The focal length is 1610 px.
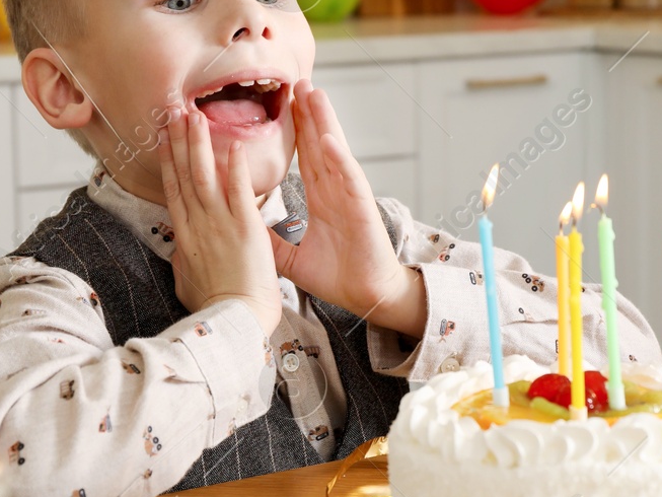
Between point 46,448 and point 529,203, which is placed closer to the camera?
point 46,448

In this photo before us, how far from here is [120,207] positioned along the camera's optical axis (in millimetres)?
1195

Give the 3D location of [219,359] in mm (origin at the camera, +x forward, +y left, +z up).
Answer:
(972, 66, -66)

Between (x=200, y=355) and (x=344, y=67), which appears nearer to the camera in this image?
(x=200, y=355)

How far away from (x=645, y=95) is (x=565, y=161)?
0.22 m

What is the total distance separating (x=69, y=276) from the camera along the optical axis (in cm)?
106

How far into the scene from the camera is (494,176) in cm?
81

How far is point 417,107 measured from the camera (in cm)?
293

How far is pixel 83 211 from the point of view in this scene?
1.19 m

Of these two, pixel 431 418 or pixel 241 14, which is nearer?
pixel 431 418

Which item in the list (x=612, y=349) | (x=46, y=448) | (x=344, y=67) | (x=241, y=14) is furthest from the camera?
(x=344, y=67)

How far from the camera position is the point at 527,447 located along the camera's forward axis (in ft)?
2.23

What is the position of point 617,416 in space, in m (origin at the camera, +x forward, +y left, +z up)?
(0.70, -0.13, -0.07)

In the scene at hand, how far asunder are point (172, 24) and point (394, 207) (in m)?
0.27

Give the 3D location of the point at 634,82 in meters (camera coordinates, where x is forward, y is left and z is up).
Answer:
(3.06, -0.58, 0.32)

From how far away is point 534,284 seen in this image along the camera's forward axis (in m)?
1.20

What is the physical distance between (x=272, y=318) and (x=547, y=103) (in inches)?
83.2

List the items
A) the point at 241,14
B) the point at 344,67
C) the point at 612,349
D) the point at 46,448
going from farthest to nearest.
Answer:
the point at 344,67 → the point at 241,14 → the point at 46,448 → the point at 612,349

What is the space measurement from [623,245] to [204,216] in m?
2.24

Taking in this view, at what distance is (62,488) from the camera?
0.89 m

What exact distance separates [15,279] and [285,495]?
0.89 ft

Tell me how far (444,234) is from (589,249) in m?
1.94

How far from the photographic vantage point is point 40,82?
1.19m
